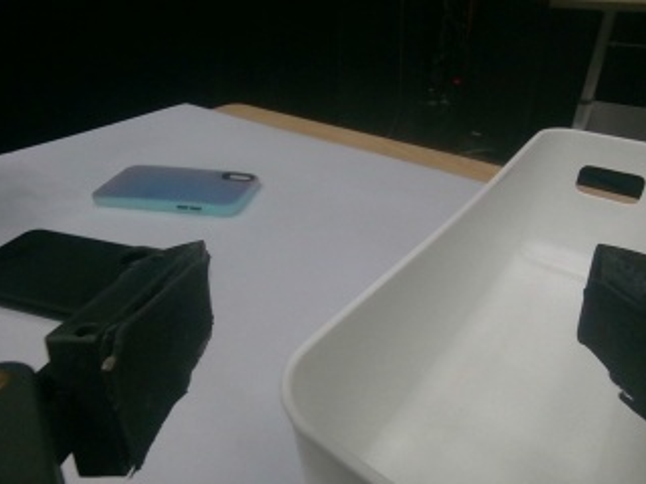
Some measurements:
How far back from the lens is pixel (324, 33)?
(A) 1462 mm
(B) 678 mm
(A) 1462 mm
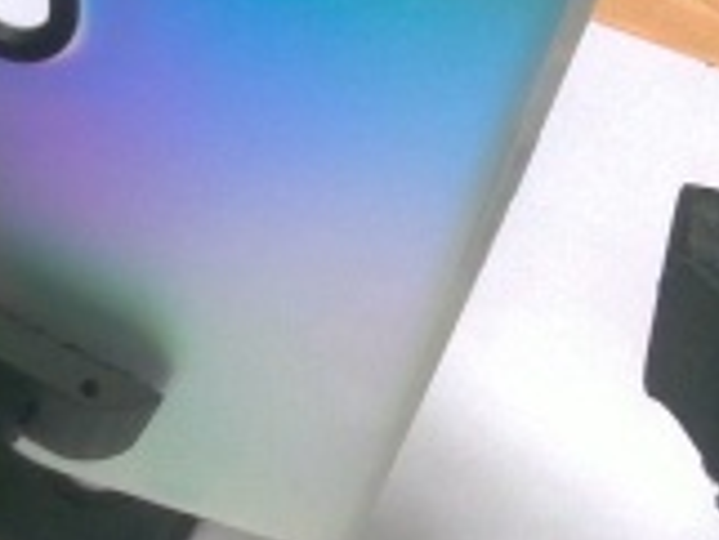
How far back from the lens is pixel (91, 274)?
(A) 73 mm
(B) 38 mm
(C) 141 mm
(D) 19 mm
(C) 141 mm
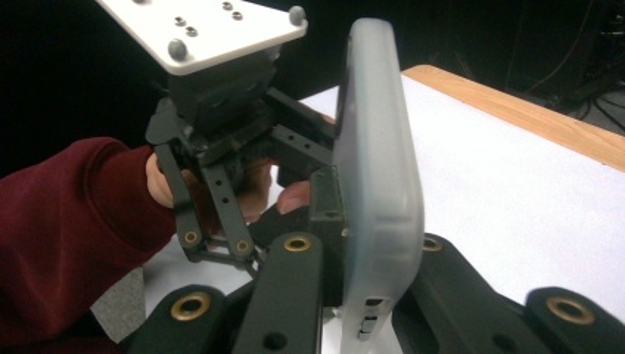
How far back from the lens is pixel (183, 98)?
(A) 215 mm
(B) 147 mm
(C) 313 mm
(B) 147 mm
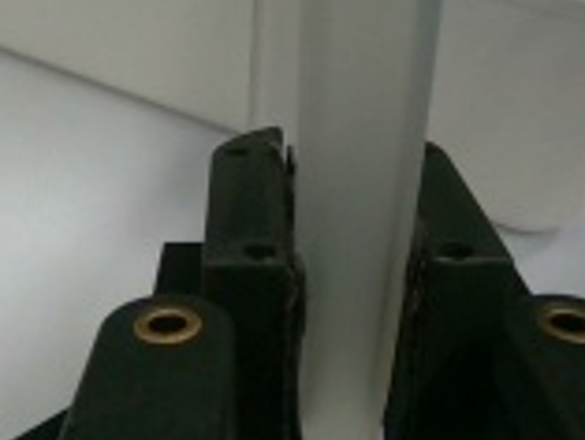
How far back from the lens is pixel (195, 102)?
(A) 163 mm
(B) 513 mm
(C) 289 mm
(C) 289 mm
